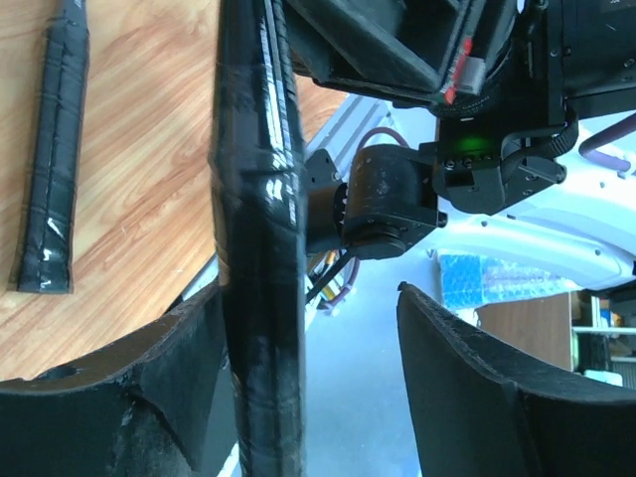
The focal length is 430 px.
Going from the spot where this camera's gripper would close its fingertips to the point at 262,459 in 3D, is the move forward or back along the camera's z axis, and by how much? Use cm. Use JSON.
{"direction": "back", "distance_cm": 2.8}

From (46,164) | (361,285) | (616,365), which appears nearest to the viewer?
(46,164)

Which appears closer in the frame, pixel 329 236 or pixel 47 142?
pixel 47 142

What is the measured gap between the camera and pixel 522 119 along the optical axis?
0.228 m

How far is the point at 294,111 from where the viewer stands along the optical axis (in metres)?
0.100

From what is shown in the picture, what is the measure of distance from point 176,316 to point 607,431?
0.091m

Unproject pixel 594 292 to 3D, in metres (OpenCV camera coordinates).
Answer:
(0.262, 0.051, 0.403)

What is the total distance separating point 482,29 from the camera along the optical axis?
13.2 cm

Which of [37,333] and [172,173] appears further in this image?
[172,173]

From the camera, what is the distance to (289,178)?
10.0 centimetres

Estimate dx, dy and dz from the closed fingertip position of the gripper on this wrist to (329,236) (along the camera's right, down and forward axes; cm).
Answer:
(1.2, -2.1, 24.4)

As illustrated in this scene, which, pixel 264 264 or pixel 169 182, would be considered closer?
pixel 264 264

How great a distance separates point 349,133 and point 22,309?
417mm

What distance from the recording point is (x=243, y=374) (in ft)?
0.382

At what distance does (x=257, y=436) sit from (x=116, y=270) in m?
0.204

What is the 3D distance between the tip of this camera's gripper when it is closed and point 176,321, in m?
0.055

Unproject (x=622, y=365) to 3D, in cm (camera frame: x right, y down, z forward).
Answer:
(243.7, 101.5, 339.9)

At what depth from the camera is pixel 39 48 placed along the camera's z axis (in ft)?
0.851

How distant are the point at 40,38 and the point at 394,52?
0.253 meters

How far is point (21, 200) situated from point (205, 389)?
197 millimetres

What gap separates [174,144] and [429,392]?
28.6 cm

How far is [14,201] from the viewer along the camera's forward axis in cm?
24.0

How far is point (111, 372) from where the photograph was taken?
7.4 cm

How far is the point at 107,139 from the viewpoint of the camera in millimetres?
289

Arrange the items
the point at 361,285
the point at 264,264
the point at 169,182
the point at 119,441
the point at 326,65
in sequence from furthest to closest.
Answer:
the point at 361,285 → the point at 169,182 → the point at 326,65 → the point at 264,264 → the point at 119,441

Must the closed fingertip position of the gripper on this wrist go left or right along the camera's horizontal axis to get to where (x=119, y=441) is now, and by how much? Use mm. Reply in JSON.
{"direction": "left", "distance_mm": 29}

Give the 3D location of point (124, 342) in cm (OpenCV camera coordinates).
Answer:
(-4.2, 2.3, 9.2)
